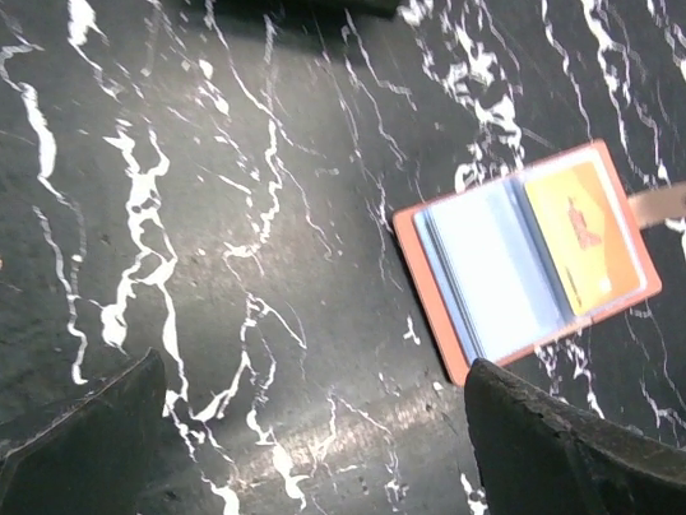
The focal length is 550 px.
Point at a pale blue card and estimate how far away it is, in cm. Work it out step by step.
Location: (483, 263)
Opposite edges: (463, 196), (522, 346)
Span in pixels = √((522 − 463)² + (346 − 196)²) = 161 px
True span ≈ 9.4 cm
Depth = focal length × true span ÷ span in pixels = 550 × 9.4 ÷ 161 = 32.1 cm
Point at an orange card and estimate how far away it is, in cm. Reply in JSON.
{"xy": [582, 233], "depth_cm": 33.4}
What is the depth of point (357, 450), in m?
0.300
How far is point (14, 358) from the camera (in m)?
0.264
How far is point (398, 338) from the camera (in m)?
0.312
